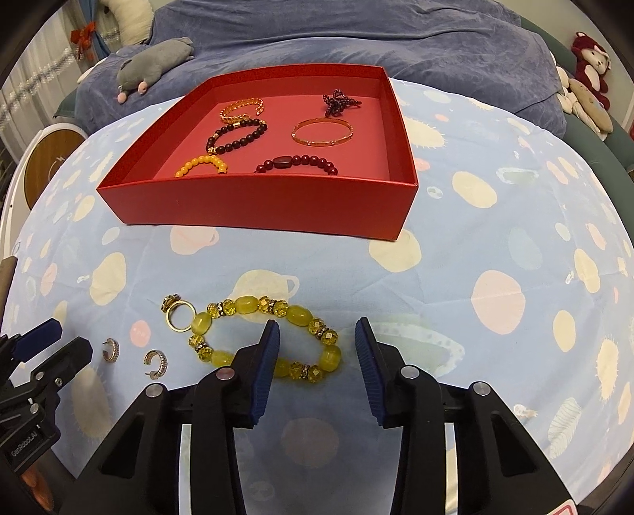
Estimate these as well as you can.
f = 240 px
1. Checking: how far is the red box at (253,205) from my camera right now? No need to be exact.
0.14 m
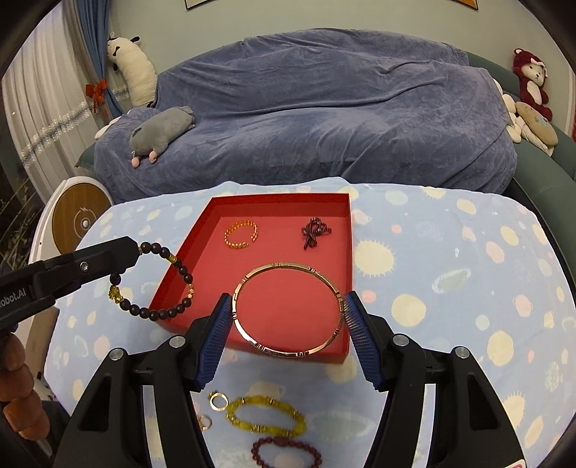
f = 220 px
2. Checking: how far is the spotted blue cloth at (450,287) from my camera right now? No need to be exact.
0.24 m
